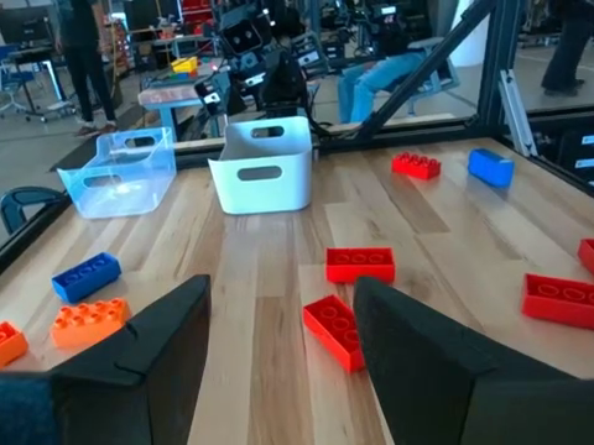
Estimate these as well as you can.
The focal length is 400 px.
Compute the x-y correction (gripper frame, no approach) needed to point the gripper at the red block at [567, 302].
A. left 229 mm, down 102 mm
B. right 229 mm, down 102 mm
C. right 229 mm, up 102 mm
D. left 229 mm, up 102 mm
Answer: B
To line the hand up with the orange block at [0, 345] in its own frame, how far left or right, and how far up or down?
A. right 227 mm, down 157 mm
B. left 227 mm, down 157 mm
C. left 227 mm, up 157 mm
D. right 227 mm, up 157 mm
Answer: B
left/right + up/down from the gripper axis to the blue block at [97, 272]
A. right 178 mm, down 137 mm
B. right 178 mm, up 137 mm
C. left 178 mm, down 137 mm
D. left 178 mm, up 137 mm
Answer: C
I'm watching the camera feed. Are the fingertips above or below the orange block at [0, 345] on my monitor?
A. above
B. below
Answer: A
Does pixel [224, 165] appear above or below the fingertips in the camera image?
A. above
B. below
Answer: A
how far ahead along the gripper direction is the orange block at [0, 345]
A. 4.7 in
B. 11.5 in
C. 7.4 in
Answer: C
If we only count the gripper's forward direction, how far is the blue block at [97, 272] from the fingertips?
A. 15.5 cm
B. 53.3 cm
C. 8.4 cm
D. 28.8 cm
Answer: D
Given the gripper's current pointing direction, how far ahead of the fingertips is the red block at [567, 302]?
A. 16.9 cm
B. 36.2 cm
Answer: A
